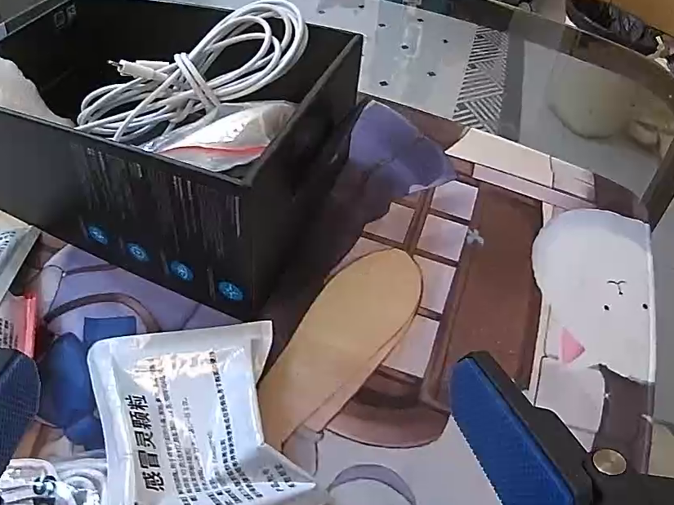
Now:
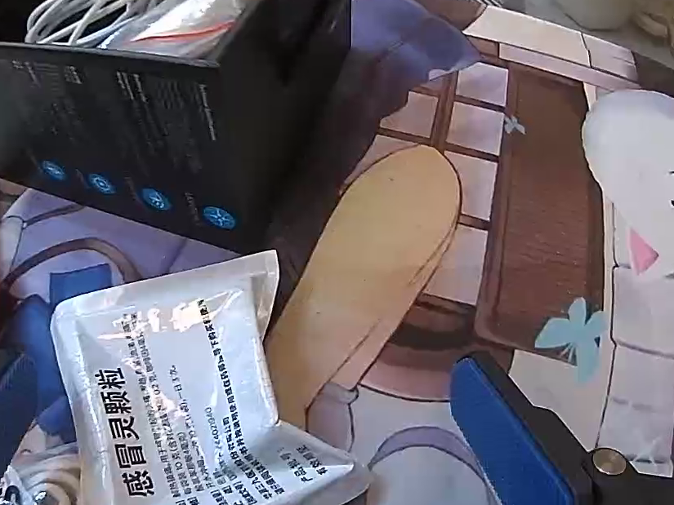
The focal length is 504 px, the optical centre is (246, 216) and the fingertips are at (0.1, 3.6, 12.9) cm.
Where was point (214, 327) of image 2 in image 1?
[220, 373]
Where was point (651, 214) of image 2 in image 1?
[584, 316]
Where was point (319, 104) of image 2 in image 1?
[316, 206]
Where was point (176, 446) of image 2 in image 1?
[182, 457]
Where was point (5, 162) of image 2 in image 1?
[50, 219]
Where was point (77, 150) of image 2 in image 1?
[124, 224]
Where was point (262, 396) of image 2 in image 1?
[252, 426]
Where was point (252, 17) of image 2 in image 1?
[277, 148]
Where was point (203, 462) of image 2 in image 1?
[202, 471]
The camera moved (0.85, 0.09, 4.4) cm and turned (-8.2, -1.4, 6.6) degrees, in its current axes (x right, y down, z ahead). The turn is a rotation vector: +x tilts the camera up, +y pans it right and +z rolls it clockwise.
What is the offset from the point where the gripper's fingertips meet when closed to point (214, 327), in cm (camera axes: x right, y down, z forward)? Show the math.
Same point in image 1: (220, 373)
Lens distortion: small
Without the rotation = (220, 373) rotated by (8.2, 1.4, -6.6) degrees = (247, 298)
Parallax in x = 247 - 214 = 33 px
Pixels from centre = 247 - 246 = 1 px
Depth = (focal length × move right - pixels from centre × move ahead) / parallax = (504 × 0.85 - 1 × 4.4) / 33 = (428.4 - 4.4) / 33 = 424 / 33 = 12.8 cm
Right of the camera = (x - centre x) × depth / focal length = (214 - 246) × 12.8 / 504 = -0.8 cm
Down from the camera = (y - centre y) × depth / focal length = (327 - 216) × 12.8 / 504 = 2.8 cm
From the fingertips = (right, down, depth) - fingertips = (-0.8, 2.8, 12.8) - (0.1, 3.6, 12.9) = (-0.9, -0.8, -0.1) cm
Between the fingers? yes
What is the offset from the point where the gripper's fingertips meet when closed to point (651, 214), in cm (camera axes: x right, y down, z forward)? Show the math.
Same point in image 1: (584, 316)
Lens distortion: too large to triangulate
Depth by eye ≈ 14.6 cm
Right of the camera ≈ 15.5 cm
Down from the camera ≈ -0.1 cm
From the fingertips = (right, down, depth) - fingertips = (15.5, -0.1, 14.6) - (0.1, 3.6, 12.9) = (15.4, -3.7, 1.7) cm
Between the fingers? no
